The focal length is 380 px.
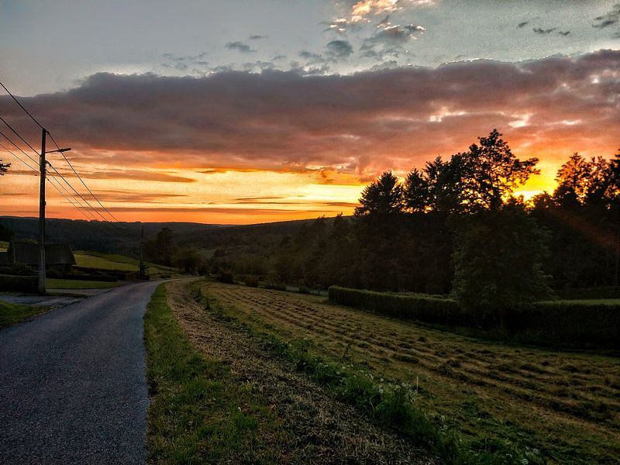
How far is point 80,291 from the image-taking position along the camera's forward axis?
36656mm

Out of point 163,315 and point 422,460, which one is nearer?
point 422,460

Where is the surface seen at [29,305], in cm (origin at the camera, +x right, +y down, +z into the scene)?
(-1664, 434, 2241)

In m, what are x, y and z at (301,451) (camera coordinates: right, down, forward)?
(-0.13, 3.09, 5.34)

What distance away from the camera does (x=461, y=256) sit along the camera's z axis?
26.8m

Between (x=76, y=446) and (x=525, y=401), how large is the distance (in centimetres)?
1251

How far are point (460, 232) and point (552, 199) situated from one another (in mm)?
40120

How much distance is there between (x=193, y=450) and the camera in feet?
17.5

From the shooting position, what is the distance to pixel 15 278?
107ft

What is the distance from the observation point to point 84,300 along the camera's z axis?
91.6ft

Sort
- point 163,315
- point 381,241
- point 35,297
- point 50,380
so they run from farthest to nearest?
point 381,241 → point 35,297 → point 163,315 → point 50,380

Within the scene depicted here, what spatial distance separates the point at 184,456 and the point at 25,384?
5.61 meters

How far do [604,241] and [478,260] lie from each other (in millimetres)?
39189

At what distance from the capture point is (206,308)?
25422 millimetres

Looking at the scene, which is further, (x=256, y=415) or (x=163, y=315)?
(x=163, y=315)

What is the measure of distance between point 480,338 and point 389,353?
9.95m

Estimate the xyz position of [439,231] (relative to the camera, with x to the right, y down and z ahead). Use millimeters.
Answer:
(18857, -169, 54938)

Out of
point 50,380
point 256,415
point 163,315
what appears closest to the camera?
point 256,415

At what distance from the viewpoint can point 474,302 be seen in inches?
1011

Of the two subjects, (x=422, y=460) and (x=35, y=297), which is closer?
(x=422, y=460)

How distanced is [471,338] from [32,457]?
24260mm

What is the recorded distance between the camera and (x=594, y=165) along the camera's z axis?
58.8 metres

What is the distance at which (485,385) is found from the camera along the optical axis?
44.8ft
